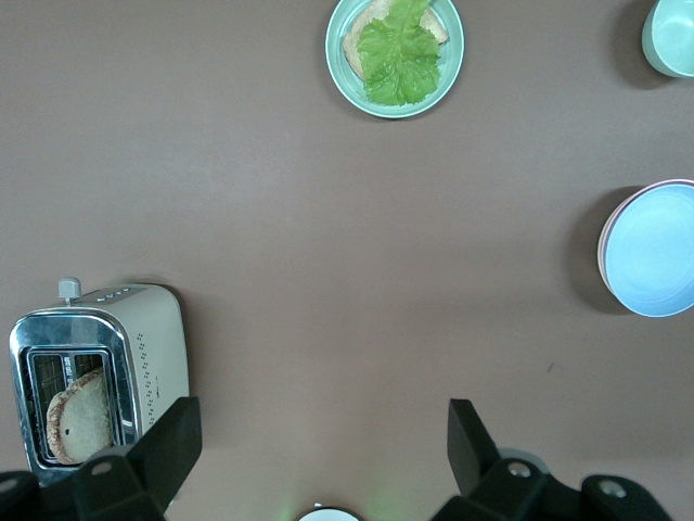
[request] distance camera the blue plate at (652, 250)
Answer in millimetres. If something is missing from the image, reply "None".
[reply] 654
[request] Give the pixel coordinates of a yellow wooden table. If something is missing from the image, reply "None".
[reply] None
[request] From the spot at pixel (113, 36), how far is the spot at pixel (508, 104) in millimetres?
[reply] 600
